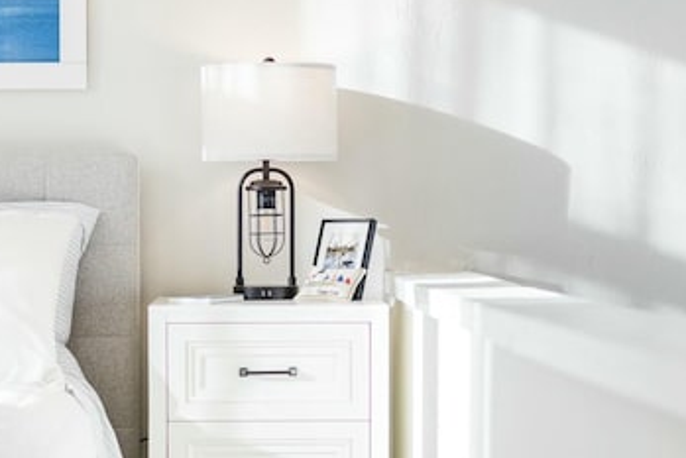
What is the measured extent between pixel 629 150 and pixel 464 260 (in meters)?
0.49

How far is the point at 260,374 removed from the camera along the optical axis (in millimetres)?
2765

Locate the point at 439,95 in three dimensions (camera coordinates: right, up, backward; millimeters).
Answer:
(235, 328, -3181)

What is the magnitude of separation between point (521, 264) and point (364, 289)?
1.33 ft

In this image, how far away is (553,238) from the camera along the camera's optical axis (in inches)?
126

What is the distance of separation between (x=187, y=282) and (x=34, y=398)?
0.84 meters

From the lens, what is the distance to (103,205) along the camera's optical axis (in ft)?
9.88

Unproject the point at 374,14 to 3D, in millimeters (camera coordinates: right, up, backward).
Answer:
(75, 526, -3169)

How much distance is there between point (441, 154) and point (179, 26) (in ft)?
2.35

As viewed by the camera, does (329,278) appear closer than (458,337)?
No

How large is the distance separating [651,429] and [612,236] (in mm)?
2054

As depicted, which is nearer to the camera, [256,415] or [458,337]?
[458,337]

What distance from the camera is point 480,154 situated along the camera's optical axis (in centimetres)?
318

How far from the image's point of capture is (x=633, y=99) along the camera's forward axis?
127 inches

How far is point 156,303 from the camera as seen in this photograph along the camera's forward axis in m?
2.82

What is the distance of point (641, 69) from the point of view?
323cm

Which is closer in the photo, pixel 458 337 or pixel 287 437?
pixel 458 337

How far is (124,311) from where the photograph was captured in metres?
3.00

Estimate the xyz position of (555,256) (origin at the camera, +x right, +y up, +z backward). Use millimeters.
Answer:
(521, -69, -3191)

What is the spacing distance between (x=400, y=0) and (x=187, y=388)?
1.11 meters

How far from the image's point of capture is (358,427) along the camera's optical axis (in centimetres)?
279
